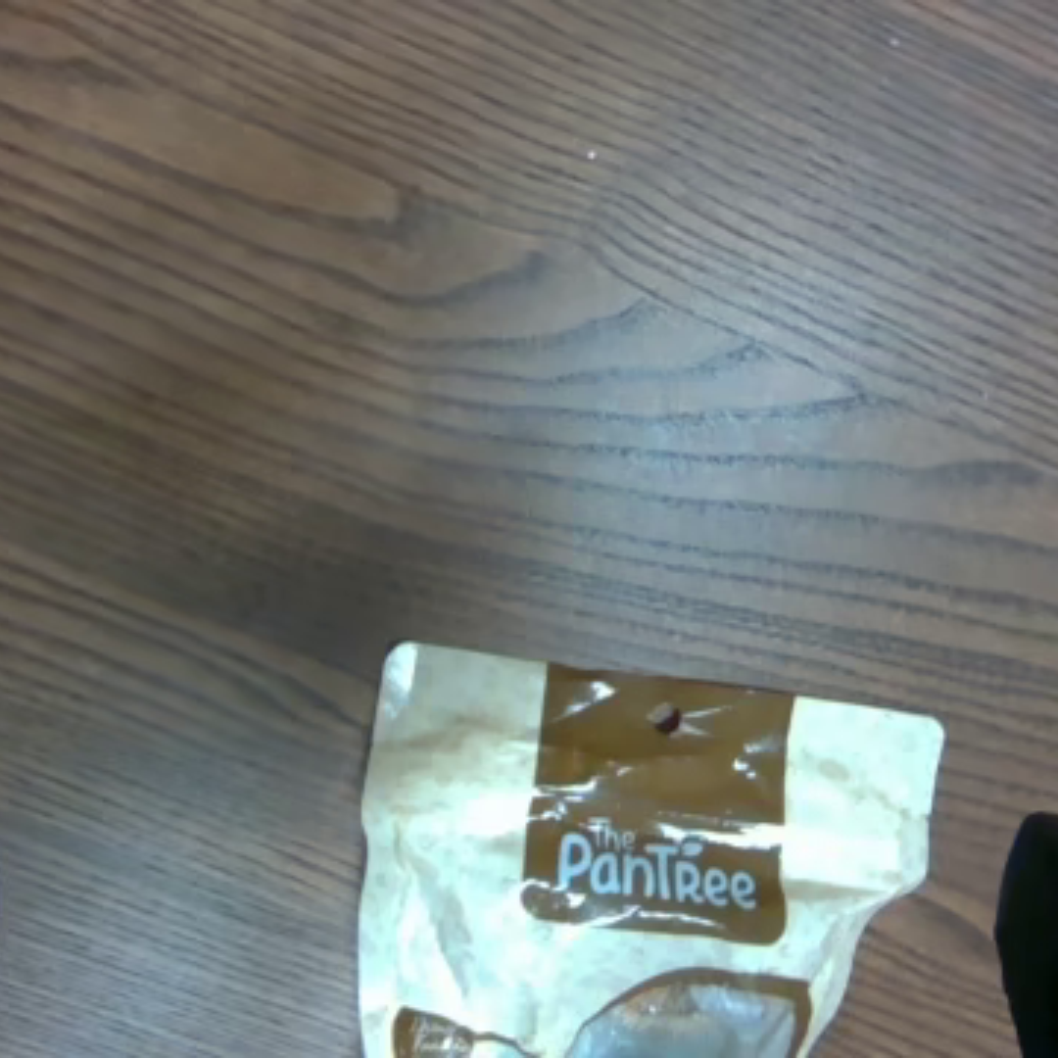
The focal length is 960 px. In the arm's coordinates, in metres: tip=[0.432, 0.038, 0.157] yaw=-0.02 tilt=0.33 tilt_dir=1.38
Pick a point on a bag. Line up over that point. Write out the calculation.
Bag: pixel (650, 836)
Spot straight below the gripper: (442, 581)
Error right in the image: about 0.059 m
Error up in the image: about -0.073 m
Image right, in the arm's axes = (cos(yaw), sin(yaw)) = (cos(-0.02), sin(-0.02)) = (1.000, -0.020)
Image up, in the arm's axes = (-sin(yaw), cos(yaw)) = (0.020, 1.000)
Move = error right * image right + error up * image up = 0.059 * (1.000, -0.020) + (-0.073) * (0.020, 1.000) = (0.058, -0.074) m
Goal = tip + move = (0.432, 0.038) + (0.058, -0.074) = (0.490, -0.036) m
Distance to move = sqrt(0.058^2 + (-0.074)^2) = 0.094 m
Lined up already (within 0.02 m)? 0.094 >= 0.02, so no
